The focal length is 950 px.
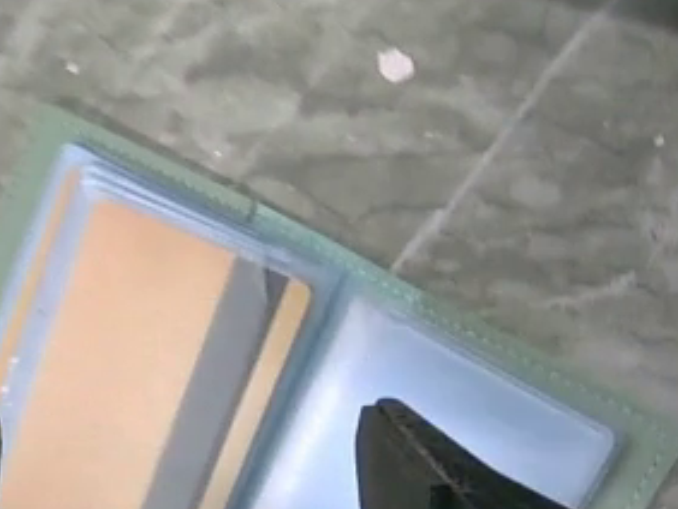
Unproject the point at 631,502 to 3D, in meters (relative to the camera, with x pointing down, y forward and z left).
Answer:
(0.053, 0.208, -0.062)

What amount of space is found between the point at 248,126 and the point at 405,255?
46 mm

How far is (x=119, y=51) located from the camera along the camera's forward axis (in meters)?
0.219

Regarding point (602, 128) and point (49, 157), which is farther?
point (49, 157)

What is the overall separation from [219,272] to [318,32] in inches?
2.23

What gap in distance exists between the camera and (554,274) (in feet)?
0.678

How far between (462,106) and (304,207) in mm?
40

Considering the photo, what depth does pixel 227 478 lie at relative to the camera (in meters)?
0.214

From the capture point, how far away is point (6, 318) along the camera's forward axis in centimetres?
22.9

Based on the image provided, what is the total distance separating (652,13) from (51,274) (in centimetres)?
14.2

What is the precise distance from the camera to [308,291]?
0.699 feet

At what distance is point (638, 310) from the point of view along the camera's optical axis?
0.204 meters

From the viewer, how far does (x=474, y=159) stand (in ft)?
0.680

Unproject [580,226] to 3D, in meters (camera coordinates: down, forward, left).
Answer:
(-0.005, 0.205, -0.049)

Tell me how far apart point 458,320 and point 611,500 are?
1.98 inches

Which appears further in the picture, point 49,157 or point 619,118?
point 49,157

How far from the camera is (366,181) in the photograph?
21.2 centimetres

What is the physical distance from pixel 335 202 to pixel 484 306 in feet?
0.129

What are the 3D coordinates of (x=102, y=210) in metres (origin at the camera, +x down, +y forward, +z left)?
(-0.010, 0.215, 0.055)

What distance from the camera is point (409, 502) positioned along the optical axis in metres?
0.117
